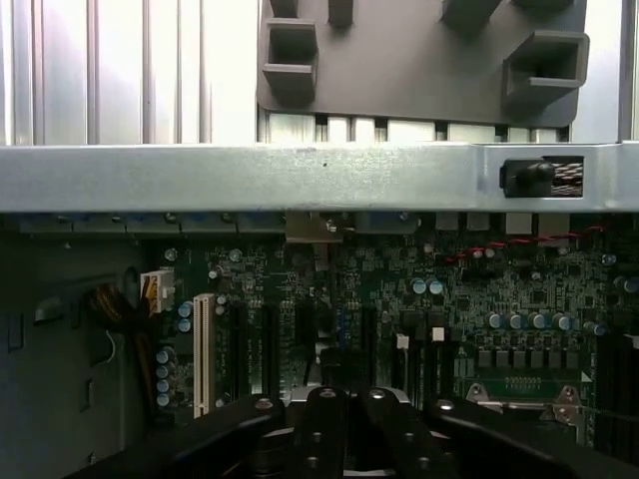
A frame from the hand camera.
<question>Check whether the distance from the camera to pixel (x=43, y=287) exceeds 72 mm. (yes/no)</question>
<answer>yes</answer>
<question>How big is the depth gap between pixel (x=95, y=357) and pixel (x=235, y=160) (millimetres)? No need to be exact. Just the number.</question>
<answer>106</answer>
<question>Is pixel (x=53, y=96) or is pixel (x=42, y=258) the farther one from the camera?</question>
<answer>pixel (x=53, y=96)</answer>
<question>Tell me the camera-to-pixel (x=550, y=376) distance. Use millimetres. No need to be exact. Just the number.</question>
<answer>239</answer>
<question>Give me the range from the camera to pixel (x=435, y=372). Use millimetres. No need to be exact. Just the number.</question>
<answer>240</answer>
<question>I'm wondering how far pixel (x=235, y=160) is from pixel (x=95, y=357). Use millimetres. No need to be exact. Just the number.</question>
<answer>163</answer>
